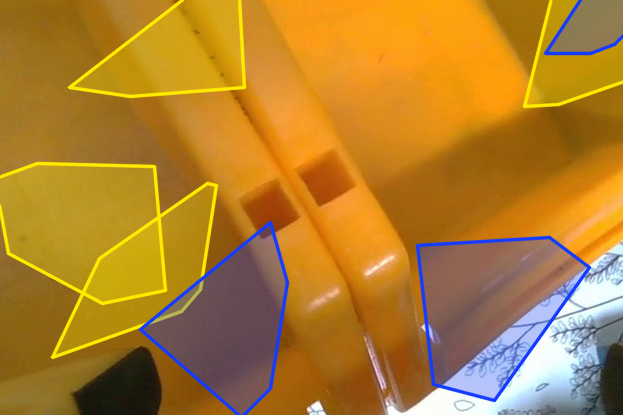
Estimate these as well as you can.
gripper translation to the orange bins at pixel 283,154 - left 0.015 m; up 0.048 m; back 0.004 m
